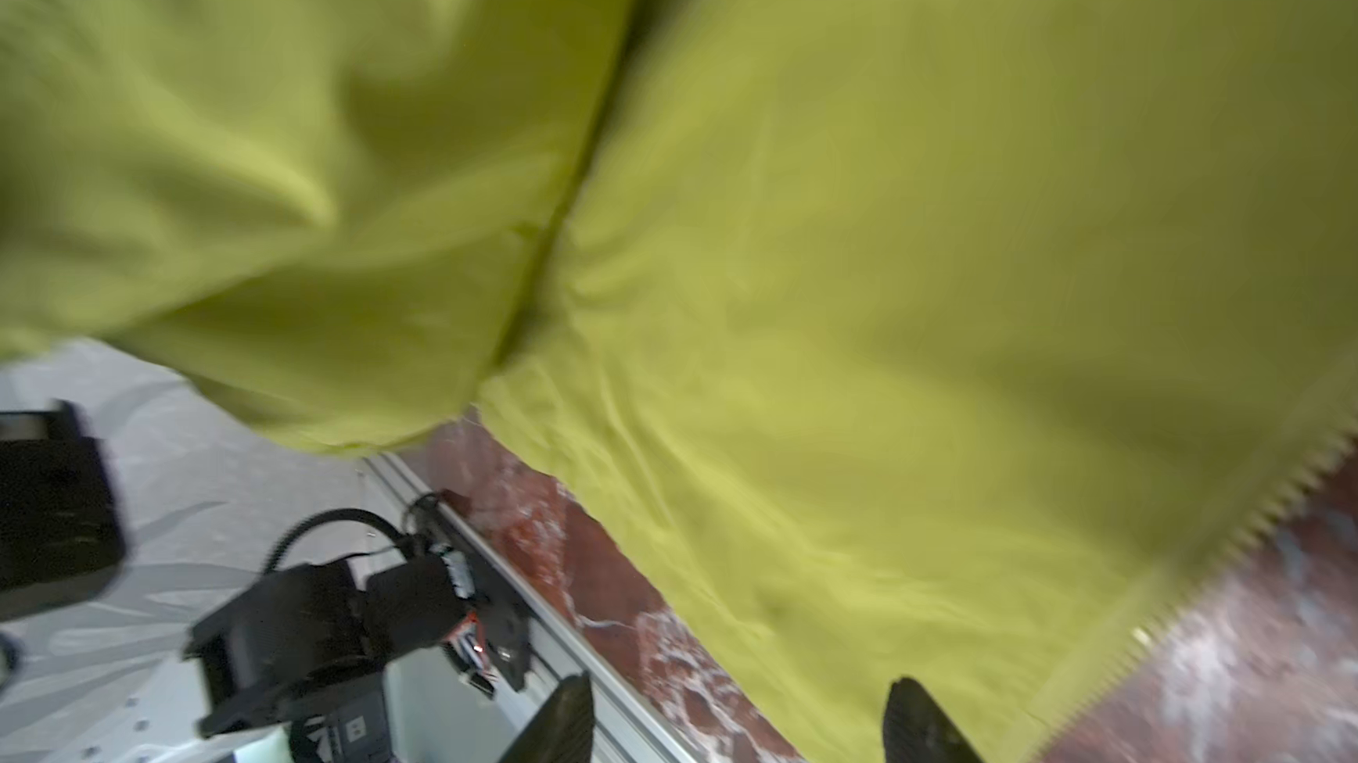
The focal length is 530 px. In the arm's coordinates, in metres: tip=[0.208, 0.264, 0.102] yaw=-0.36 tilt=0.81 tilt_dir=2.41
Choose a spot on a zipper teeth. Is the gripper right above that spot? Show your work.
Zipper teeth: at (1170, 614)
Spot straight below the gripper: (923, 542)
Gap right in the image ≈ 0.055 m
Gap up in the image ≈ -0.002 m
Image right, in the arm's axes = (cos(yaw), sin(yaw)) = (cos(-0.36), sin(-0.36)) = (0.936, -0.352)
Image up, in the arm's axes = (-sin(yaw), cos(yaw)) = (0.352, 0.936)
Move = gap right · image right + gap up · image up = 0.055 · (0.936, -0.352) + (-0.002) · (0.352, 0.936) = (0.051, -0.021) m
Target = tip + move = (0.208, 0.264) + (0.051, -0.021) = (0.259, 0.243) m
Distance to move = √(0.051² + (-0.021)²) = 0.055 m
Lined up (within 0.02 m)? 0.055 ≥ 0.02, so no
